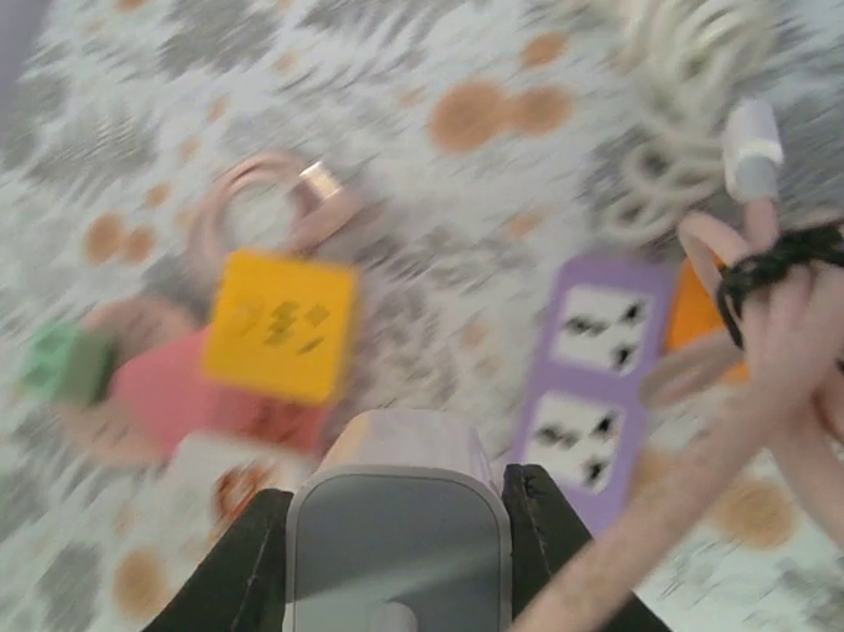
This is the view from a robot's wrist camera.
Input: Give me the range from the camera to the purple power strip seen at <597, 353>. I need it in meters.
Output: 0.267 meters
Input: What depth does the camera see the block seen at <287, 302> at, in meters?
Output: 0.275 meters
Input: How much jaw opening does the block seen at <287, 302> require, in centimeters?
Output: 6.2 centimeters
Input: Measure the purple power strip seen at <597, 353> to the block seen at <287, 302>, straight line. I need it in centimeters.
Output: 13.5 centimeters
